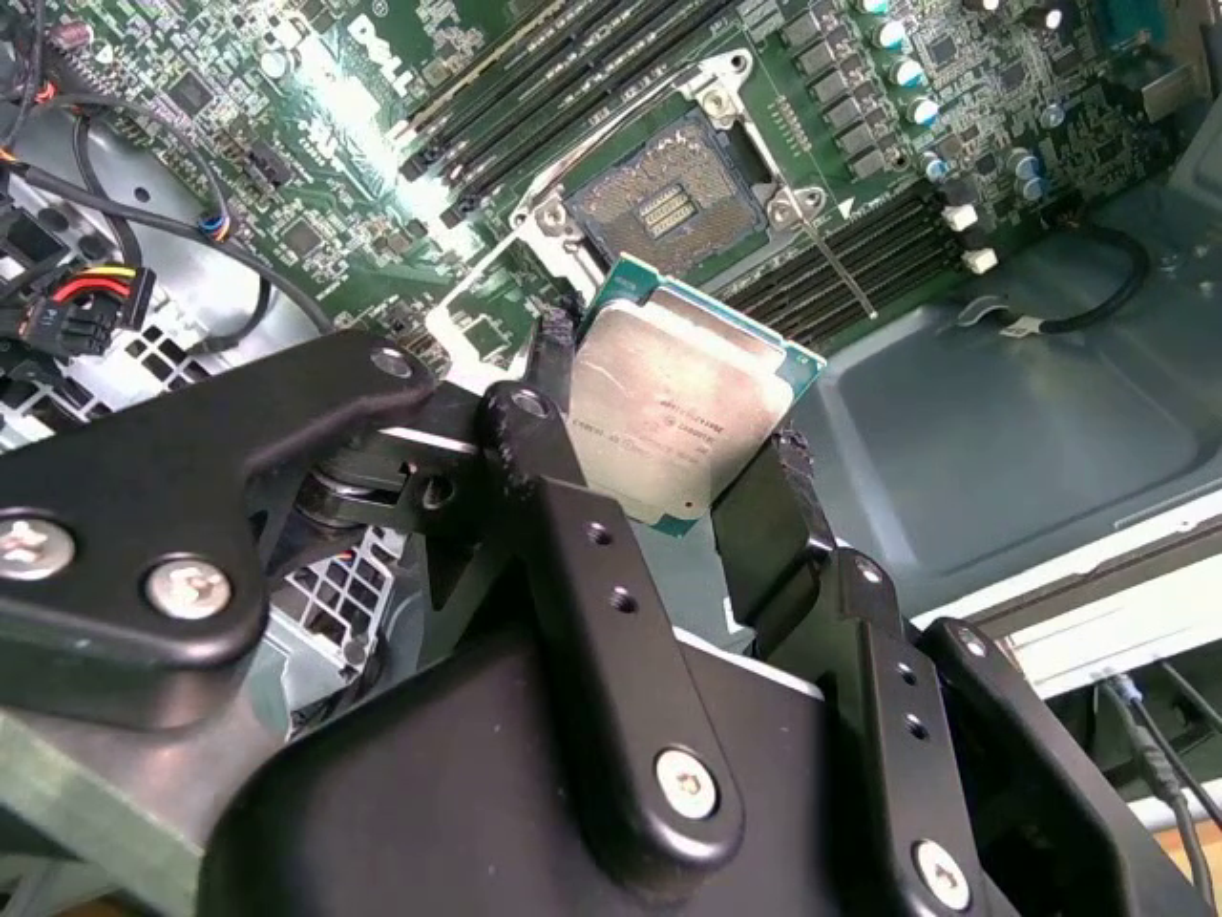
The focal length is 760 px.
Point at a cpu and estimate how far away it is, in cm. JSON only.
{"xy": [682, 396], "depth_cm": 14.5}
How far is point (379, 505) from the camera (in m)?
0.105
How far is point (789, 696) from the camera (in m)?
0.091
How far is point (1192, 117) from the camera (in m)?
0.247
